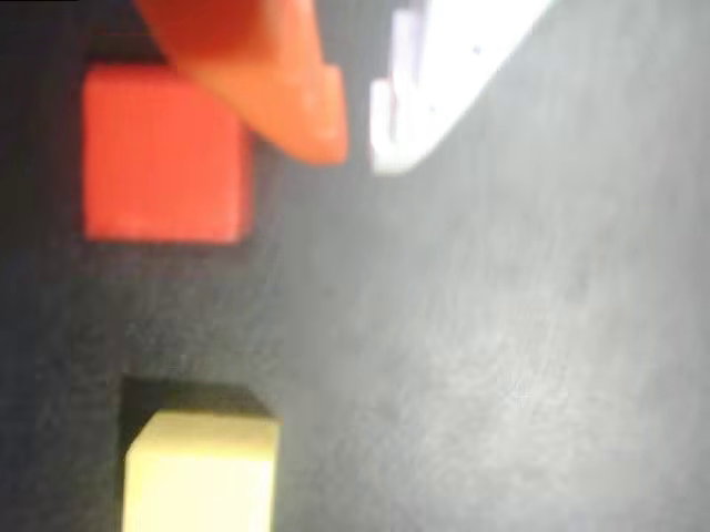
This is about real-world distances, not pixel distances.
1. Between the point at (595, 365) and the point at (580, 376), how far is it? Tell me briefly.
Approximately 0.4 cm.
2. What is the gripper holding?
Nothing, it's empty.
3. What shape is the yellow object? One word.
Cube
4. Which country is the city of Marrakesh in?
Marrakesh is in Morocco.
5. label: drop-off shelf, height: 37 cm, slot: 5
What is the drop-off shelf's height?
The drop-off shelf's height is 37 cm.
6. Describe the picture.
An orange and a white gripper finger hang over a dark gray surface with a red block and a yellow block on it.
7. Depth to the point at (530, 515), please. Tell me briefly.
18.2 cm, roughly.
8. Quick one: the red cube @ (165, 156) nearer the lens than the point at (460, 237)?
Yes.
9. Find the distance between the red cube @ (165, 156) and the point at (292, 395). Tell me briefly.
Estimated: 6.5 cm.
